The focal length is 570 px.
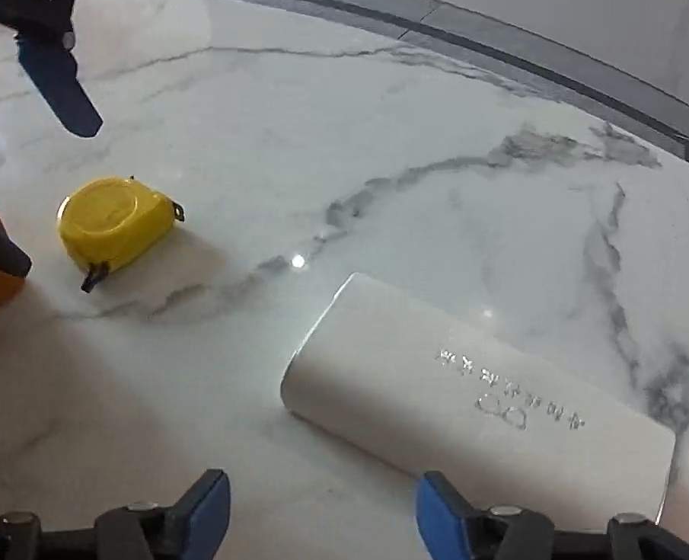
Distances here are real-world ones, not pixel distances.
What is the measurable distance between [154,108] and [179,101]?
1.8 centimetres

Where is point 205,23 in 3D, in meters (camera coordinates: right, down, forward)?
(-0.118, -0.228, 0.455)

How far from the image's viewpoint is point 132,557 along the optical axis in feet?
0.237

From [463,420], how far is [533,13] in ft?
5.034

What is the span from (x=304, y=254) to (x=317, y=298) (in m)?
0.029

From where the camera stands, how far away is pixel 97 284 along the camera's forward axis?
0.868 feet

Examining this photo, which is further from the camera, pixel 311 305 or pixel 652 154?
pixel 652 154

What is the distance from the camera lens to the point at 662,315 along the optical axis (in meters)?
0.283

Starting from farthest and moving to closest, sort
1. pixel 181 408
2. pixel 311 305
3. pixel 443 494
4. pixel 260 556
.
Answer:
pixel 311 305 → pixel 181 408 → pixel 260 556 → pixel 443 494

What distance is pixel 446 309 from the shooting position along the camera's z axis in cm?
27.0

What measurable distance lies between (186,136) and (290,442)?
0.214 meters

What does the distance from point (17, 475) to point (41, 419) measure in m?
0.027

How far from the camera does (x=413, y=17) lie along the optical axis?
1428 millimetres

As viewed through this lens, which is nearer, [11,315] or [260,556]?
[260,556]

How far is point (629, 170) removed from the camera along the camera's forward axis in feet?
1.203

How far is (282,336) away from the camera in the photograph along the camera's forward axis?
0.831ft

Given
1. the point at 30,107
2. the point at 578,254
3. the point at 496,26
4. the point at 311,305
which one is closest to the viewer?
the point at 311,305

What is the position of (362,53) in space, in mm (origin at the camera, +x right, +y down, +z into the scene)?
(15, -180, 429)

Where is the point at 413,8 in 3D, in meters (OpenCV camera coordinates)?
(0.193, -0.764, 1.466)

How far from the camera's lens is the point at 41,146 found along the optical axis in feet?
1.099

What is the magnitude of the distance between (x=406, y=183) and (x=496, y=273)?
0.256 ft

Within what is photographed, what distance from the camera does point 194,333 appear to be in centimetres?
25.1

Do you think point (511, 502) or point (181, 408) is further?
point (181, 408)
